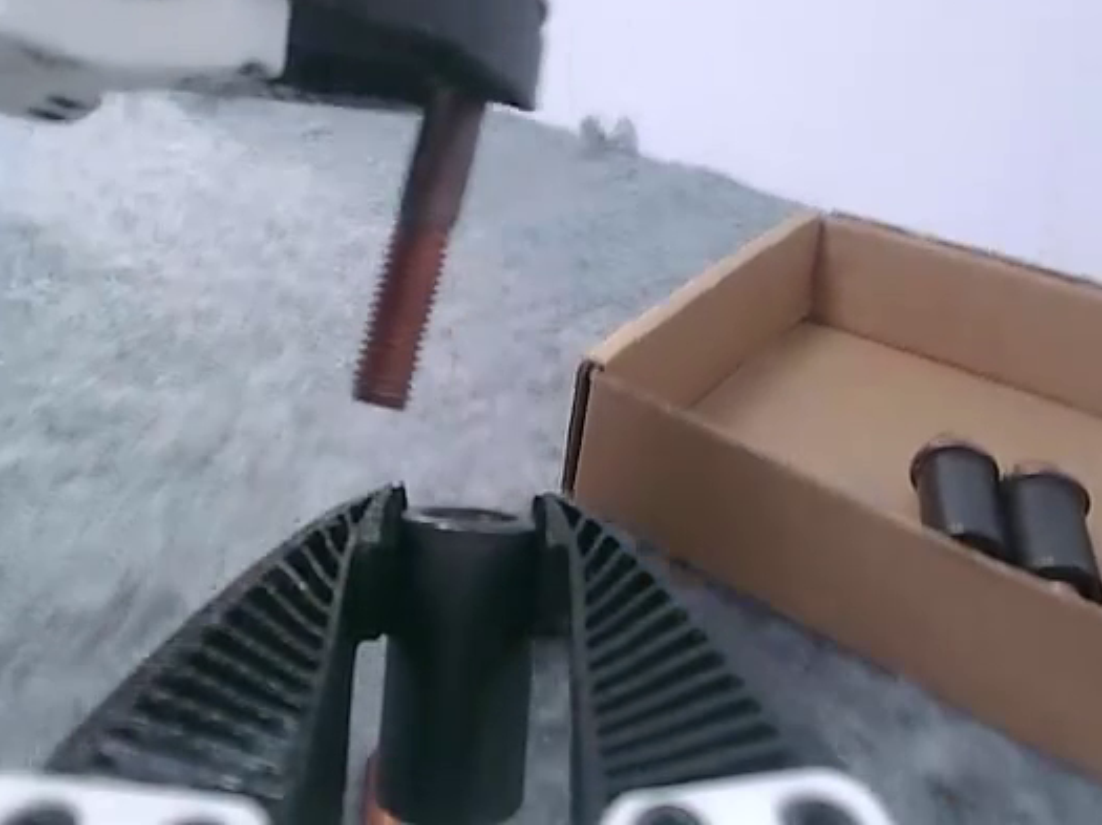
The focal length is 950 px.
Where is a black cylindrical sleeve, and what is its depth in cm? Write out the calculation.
Position in the image: (460, 637)
Edges: (387, 660), (531, 672)
Span in pixels = sqrt((531 - 387)^2 + (672 - 660)^2) = 144 px
Real span ≈ 1.8 cm
Distance from the camera = focal length * real span / span in pixels = 950 * 1.8 / 144 = 11.9 cm
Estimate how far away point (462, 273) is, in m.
0.38
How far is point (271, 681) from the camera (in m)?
0.09
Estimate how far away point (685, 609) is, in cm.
10.0
